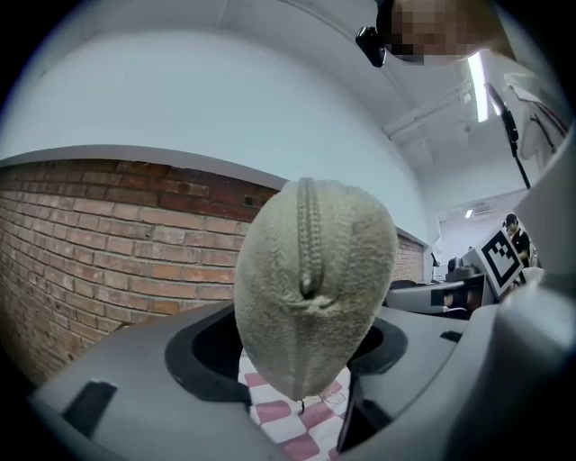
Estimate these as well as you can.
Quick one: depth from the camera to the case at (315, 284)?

Roughly 2.2 in from the viewpoint.

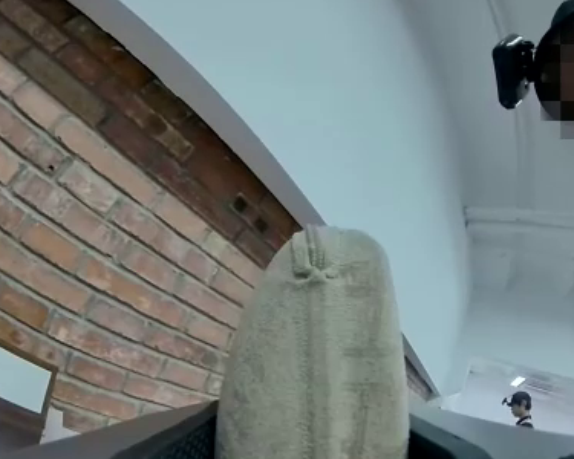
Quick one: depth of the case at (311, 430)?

Roughly 2.3 in from the viewpoint.

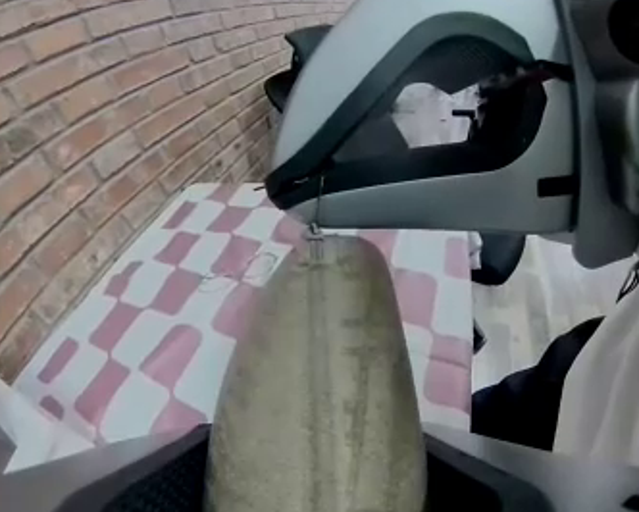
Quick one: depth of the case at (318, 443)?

Roughly 2.8 in from the viewpoint.

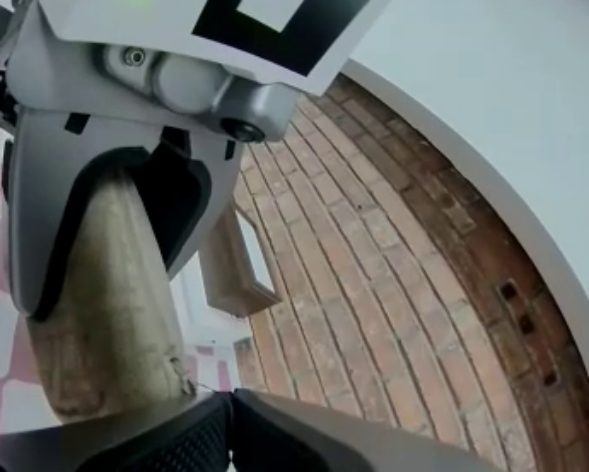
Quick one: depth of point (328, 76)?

Roughly 4.4 in from the viewpoint.

